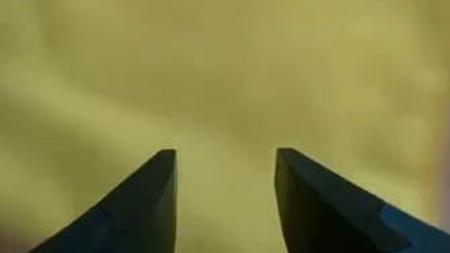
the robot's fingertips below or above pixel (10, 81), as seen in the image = below
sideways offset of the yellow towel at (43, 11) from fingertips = left: 6.4 cm
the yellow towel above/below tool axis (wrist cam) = up: 2.8 cm
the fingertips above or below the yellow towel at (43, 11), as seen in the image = below
